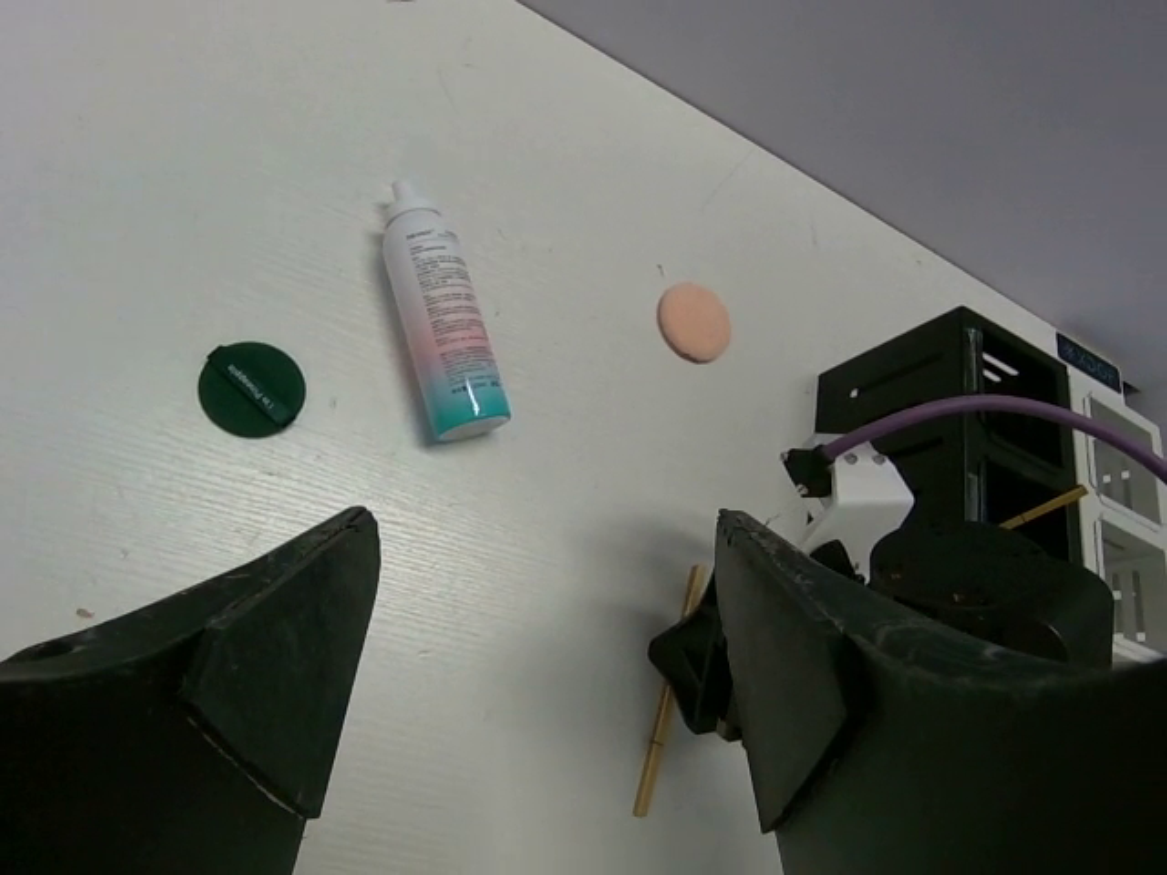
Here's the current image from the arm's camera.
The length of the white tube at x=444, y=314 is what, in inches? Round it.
6 inches
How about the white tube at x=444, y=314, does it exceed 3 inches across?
no
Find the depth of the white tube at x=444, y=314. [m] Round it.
0.39 meters
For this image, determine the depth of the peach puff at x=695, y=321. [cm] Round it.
52 centimeters
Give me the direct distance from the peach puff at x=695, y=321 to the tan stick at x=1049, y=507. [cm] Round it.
26 centimeters
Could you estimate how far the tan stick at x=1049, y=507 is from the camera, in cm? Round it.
45 centimeters
